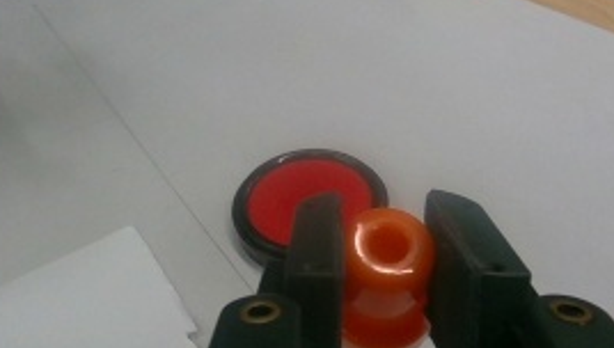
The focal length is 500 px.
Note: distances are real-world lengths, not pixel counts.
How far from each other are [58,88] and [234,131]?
133mm

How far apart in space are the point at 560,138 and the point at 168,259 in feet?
0.673

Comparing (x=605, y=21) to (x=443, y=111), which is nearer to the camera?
(x=443, y=111)

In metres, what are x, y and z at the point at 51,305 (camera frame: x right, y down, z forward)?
(-0.105, 0.054, 0.208)

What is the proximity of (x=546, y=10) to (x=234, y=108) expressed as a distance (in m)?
0.240

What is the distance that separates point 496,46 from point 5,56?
13.45 inches

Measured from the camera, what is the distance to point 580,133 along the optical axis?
25.7 cm

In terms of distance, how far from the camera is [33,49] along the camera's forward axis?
377 millimetres

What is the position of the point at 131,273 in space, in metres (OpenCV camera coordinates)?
(-0.075, 0.043, 0.217)

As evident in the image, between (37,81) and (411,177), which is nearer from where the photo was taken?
(411,177)

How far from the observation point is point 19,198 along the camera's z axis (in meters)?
0.261

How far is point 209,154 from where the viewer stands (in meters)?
0.272

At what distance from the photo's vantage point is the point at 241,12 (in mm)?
393

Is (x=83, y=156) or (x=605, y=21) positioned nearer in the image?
(x=83, y=156)

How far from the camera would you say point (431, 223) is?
9.3cm

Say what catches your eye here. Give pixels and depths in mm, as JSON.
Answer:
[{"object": "small glossy orange plastic bead", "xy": [386, 282], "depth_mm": 88}]

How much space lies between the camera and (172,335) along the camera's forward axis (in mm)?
192

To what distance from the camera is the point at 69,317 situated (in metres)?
0.203
